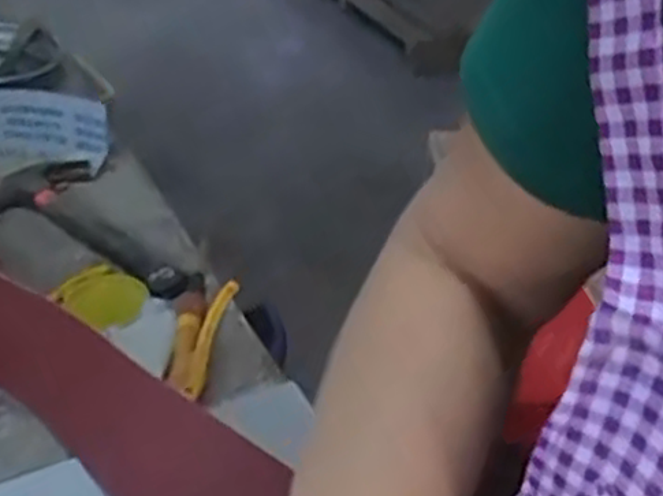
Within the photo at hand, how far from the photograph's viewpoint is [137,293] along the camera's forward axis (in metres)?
0.816

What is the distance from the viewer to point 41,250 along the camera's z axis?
0.885 metres

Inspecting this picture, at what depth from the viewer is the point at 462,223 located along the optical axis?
1.245 feet

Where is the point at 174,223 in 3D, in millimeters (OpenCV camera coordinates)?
(-170, -27, 956)

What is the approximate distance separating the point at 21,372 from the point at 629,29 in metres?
0.619

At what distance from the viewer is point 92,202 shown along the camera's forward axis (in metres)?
0.948

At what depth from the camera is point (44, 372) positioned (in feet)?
2.382

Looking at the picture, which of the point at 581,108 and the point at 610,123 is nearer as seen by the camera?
the point at 610,123

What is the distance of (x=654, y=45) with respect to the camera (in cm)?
23.3

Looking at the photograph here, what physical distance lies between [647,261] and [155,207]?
78.1 cm

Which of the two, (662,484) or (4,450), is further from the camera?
(4,450)

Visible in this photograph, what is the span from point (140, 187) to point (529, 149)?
0.733 metres

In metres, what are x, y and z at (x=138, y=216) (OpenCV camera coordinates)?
(-0.209, -0.034, 0.954)

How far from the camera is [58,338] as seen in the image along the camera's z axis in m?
0.713

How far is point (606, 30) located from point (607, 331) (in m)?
0.083

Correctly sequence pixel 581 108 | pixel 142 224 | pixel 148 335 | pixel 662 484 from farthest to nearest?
pixel 142 224
pixel 148 335
pixel 581 108
pixel 662 484

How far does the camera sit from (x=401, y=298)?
39.1 centimetres

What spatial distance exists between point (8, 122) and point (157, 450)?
0.457m

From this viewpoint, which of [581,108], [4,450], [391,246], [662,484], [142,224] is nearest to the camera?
[662,484]

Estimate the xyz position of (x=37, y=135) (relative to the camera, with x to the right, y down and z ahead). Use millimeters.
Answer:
(-334, -127, 995)

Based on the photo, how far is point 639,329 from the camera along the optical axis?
0.808ft

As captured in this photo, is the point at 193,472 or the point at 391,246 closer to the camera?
the point at 391,246
